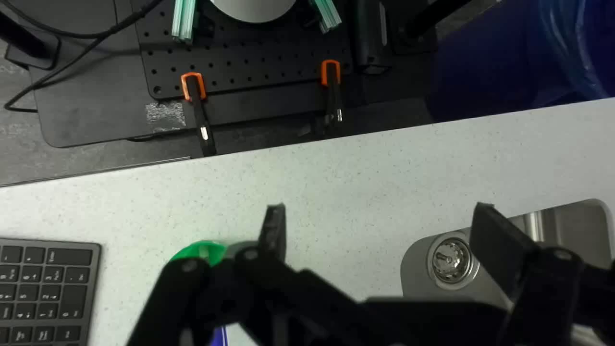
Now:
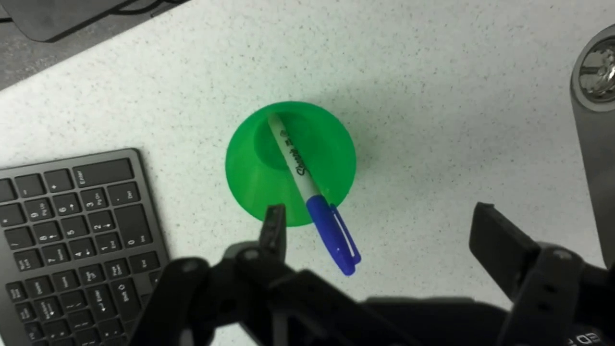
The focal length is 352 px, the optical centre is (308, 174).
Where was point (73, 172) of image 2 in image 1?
[47, 251]
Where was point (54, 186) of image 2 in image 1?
[29, 259]
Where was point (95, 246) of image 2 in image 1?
[35, 312]
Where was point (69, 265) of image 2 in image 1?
[7, 323]
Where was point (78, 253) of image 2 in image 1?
[19, 315]
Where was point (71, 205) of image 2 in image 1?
[34, 276]
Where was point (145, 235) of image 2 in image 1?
[78, 311]
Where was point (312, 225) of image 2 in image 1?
hidden
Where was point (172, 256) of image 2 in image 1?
[91, 332]
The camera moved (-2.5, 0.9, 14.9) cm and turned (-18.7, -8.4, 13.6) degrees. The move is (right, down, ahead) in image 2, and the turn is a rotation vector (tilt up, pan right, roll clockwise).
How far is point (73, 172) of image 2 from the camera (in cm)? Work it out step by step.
In image 1: (47, 251)
Lens distortion: small
With the camera's turn undone = (47, 251) rotated by (18.7, 8.4, -13.6) degrees = (136, 180)
Shift in x = 136 - 73 = 63 px
Pixels from centre = 136 - 308 = -172 px
Depth = (focal length * move right - pixels from centre * move ahead) / shift = (352 * (-2.5) - (-172) * 14.9) / 63 = (-880 - (-2562.8)) / 63 = 1682.8 / 63 = 26.7 cm
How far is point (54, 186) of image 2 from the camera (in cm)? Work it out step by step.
In image 1: (29, 259)
Lens distortion: small
With the camera's turn undone = (29, 259) rotated by (18.7, 8.4, -13.6) degrees = (126, 190)
Shift in x = 126 - 54 = 72 px
Pixels from centre = 126 - 308 = -182 px
Depth = (focal length * move right - pixels from centre * move ahead) / shift = (352 * (-2.5) - (-182) * 14.9) / 72 = (-880 - (-2711.8)) / 72 = 1831.8 / 72 = 25.4 cm
